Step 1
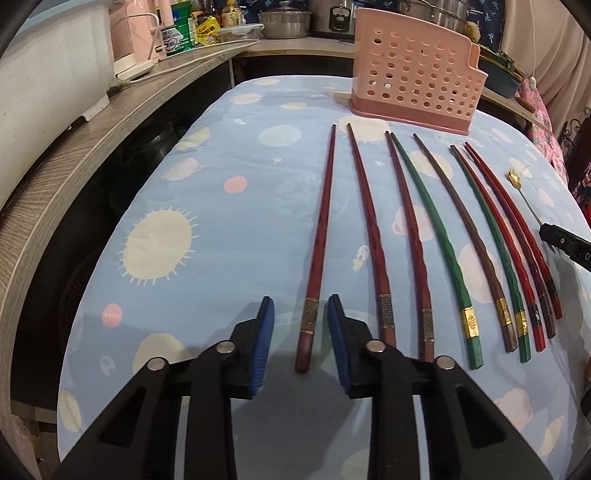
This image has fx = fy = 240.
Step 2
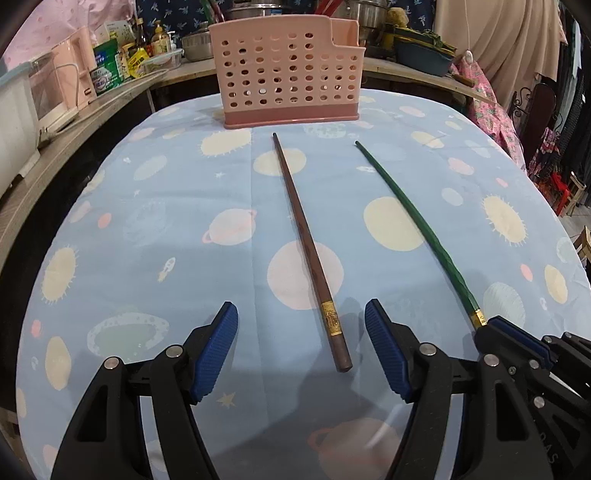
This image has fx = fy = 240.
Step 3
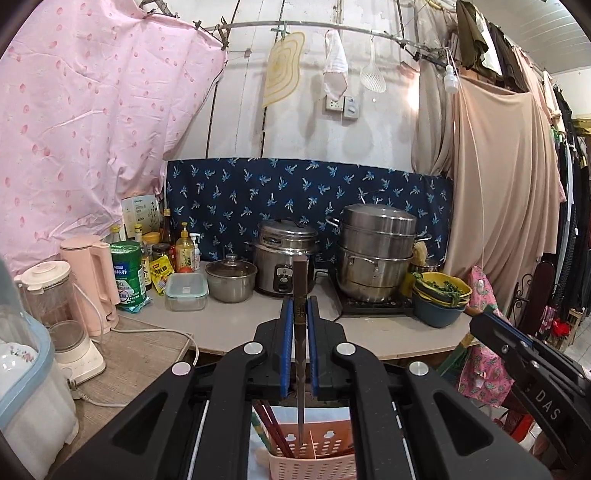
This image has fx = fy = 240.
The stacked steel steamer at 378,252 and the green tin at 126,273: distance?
approx. 31.3 in
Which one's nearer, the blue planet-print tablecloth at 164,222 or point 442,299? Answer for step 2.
point 442,299
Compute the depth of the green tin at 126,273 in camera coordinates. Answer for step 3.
approx. 22.6 in
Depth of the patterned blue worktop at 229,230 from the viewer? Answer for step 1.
approx. 6.2 in
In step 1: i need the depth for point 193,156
approx. 8.4 in
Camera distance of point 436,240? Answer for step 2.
approx. 6.1 in
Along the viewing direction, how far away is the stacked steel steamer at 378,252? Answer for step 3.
approx. 28.6 in
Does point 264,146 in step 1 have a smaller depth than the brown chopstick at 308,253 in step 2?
no
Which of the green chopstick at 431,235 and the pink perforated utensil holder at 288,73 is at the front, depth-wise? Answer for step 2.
the green chopstick
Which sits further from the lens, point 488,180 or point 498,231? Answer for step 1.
point 488,180
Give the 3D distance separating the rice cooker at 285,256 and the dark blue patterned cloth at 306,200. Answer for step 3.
approx. 13.5 in
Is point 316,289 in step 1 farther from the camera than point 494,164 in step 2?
no
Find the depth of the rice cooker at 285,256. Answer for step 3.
approx. 32.2 in
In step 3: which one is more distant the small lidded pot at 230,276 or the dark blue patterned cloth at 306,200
the dark blue patterned cloth
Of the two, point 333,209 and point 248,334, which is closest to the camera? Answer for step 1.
point 248,334
